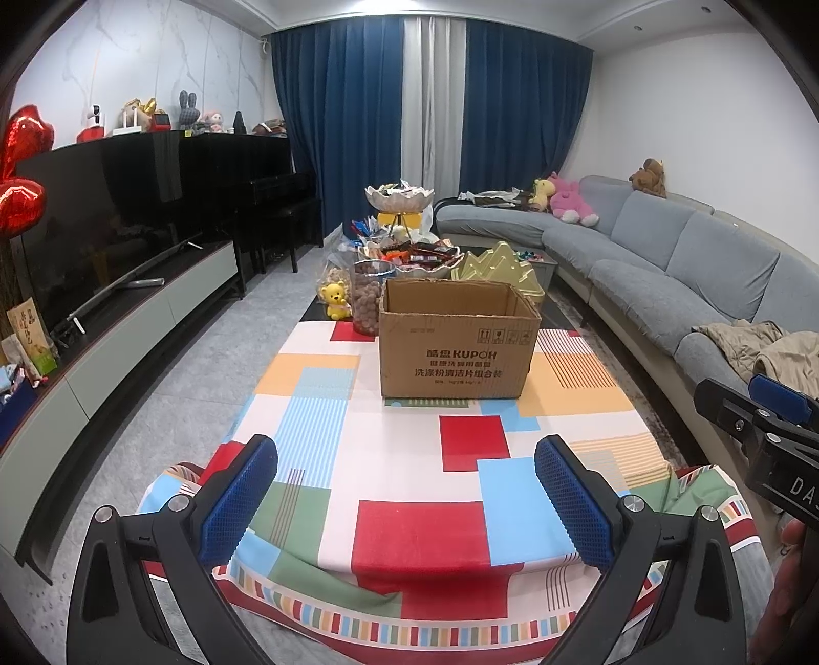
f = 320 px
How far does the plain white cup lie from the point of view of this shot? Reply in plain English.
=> I can't tell, because I don't see any plain white cup.
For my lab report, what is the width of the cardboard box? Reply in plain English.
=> Approximately 0.227 meters.
